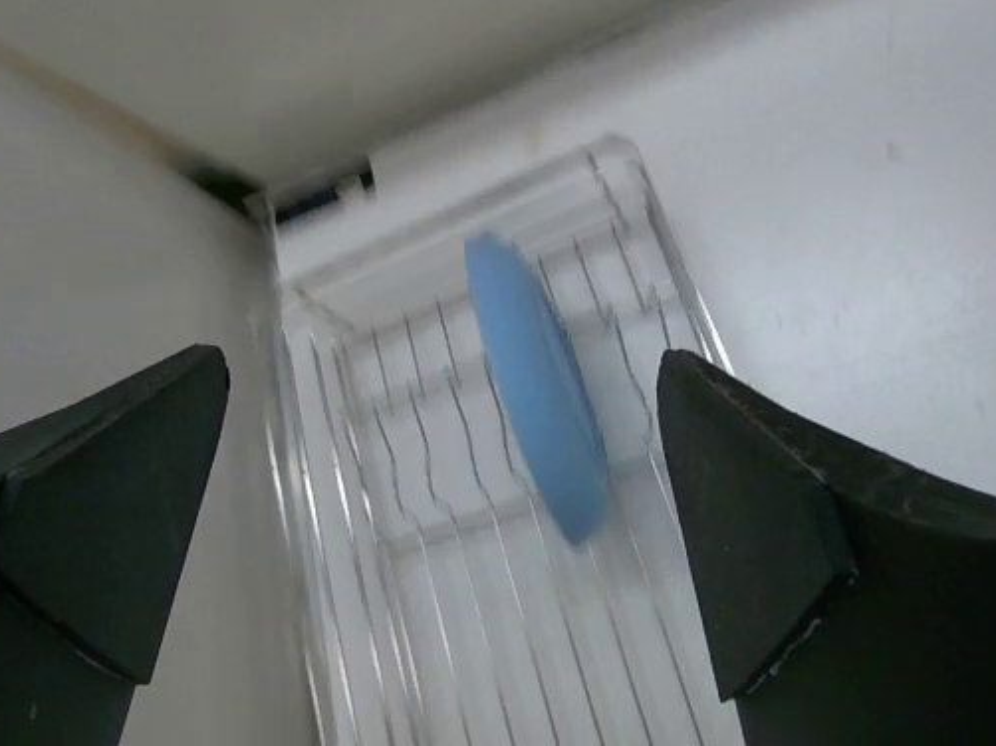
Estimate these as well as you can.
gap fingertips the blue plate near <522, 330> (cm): 27
